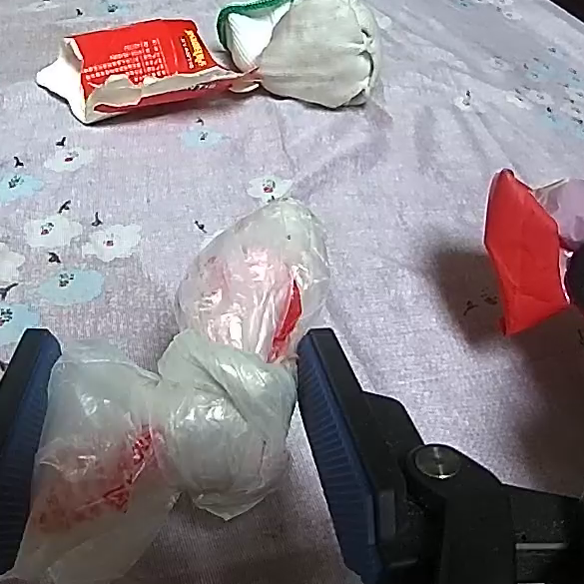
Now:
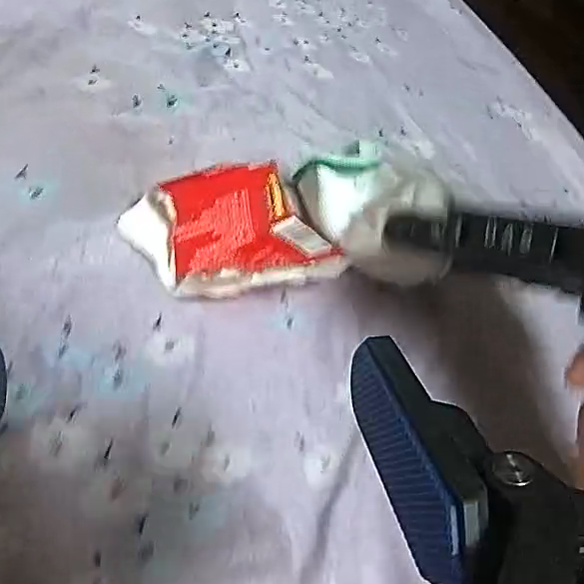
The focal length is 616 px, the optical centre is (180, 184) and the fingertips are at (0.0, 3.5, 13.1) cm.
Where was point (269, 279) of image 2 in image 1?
[171, 92]
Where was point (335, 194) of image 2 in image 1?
[249, 33]
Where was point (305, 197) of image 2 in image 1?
[227, 46]
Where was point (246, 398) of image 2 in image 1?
[143, 193]
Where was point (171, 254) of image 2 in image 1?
[81, 91]
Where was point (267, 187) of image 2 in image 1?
[183, 39]
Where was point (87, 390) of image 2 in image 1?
out of view
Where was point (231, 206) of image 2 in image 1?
[142, 51]
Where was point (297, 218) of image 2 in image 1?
[220, 66]
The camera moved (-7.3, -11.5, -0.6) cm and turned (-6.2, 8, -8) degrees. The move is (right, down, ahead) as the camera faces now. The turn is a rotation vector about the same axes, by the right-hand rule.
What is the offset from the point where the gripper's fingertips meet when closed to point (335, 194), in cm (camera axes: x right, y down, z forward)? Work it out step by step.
Same point in image 1: (249, 33)
Lens distortion: small
Corrected for the turn = (249, 33) rotated by (6.2, -8, 8) degrees = (189, -33)
Disparity in y = -33 - 194 = -227 px
Pixels from centre = -33 - 184 = -217 px
Depth = (focal length * move down - pixels from centre * move ahead) / disparity = (616 * (-11.5) - (-217) * (-0.6)) / (-227) = (-7084 - 130.2) / (-227) = -7214.2 / (-227) = 31.8 cm
Right of the camera ≈ 8.2 cm
Down from the camera ≈ 0.5 cm
From the fingertips = (right, down, depth) - fingertips = (8.2, 0.5, 31.8) - (0.0, 3.5, 13.1) = (8.2, -3.0, 18.7) cm
Would closing now pinch that exact spot? no
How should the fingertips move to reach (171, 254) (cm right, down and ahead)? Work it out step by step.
Same point in image 1: (81, 91)
Lens distortion: small
Corrected for the turn = (81, 91) rotated by (6.2, -8, 8) degrees = (7, -3)
Disparity in y = -3 - 254 = -257 px
Pixels from centre = -3 - 184 = -187 px
Depth = (focal length * move down - pixels from centre * move ahead) / disparity = (616 * (-11.5) - (-187) * (-0.6)) / (-257) = (-7084 - 112.2) / (-257) = -7196.2 / (-257) = 28.0 cm
Right of the camera = (x - centre x) * depth / focal length = (171 - 180) * 28.0 / 616 = -0.4 cm
Down from the camera = (y - centre y) * depth / focal length = (254 - 184) * 28.0 / 616 = 3.2 cm
From the fingertips = (right, down, depth) - fingertips = (-0.4, 3.2, 28.0) - (0.0, 3.5, 13.1) = (-0.4, -0.3, 14.9) cm
Would closing now pinch that exact spot? no
